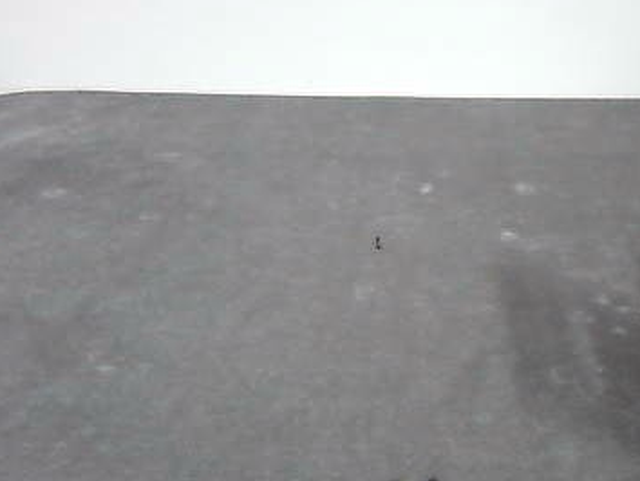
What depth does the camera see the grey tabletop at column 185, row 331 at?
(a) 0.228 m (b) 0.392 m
(b)

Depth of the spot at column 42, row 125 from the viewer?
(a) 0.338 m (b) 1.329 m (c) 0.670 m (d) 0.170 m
(c)

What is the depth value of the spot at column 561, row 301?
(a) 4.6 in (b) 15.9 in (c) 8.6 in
(b)

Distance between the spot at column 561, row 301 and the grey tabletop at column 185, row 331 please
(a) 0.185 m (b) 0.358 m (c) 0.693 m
(a)

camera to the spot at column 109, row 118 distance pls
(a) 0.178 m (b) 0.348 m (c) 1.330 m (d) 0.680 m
(d)

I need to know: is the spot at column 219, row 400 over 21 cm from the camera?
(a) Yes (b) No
(a)

